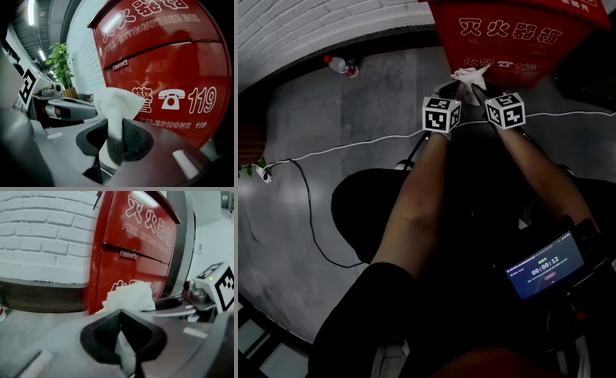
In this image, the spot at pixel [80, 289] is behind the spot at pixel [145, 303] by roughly 0.21 metres.
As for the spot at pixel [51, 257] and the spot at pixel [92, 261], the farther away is the spot at pixel [51, 257].
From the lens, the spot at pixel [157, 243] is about 0.18 metres away.
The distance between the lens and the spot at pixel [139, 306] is 0.11 metres.
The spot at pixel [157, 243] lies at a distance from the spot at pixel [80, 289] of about 0.37 metres.
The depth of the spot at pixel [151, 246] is 0.17 metres.
